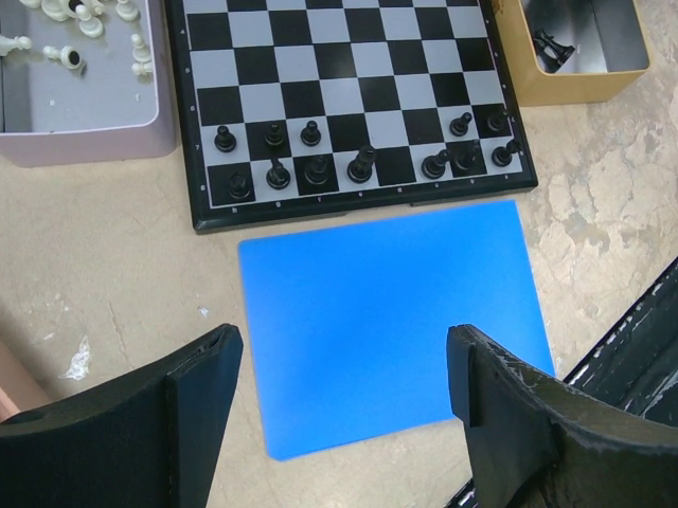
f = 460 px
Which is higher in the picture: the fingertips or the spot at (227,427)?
the fingertips
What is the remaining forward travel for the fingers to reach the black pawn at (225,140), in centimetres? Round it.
21
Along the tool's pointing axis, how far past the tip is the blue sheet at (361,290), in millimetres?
135
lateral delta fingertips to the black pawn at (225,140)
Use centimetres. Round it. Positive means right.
-10
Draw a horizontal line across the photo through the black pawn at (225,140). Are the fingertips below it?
yes
